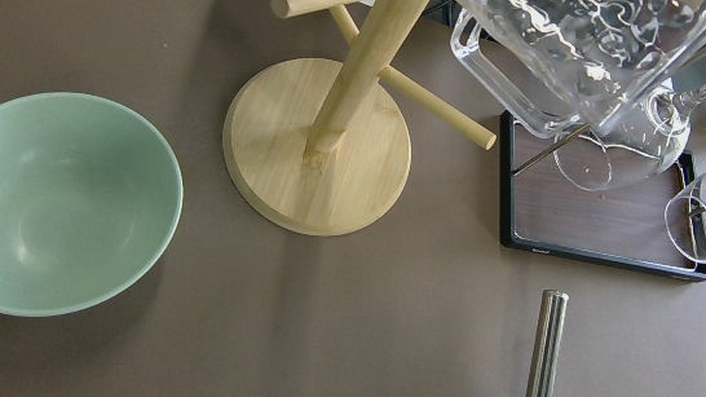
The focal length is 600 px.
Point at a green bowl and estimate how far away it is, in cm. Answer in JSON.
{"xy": [91, 173], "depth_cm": 39.0}
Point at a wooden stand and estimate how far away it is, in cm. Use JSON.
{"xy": [317, 148], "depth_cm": 45.7}
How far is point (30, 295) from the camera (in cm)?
33.8
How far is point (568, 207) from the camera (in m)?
0.537
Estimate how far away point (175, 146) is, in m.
0.437
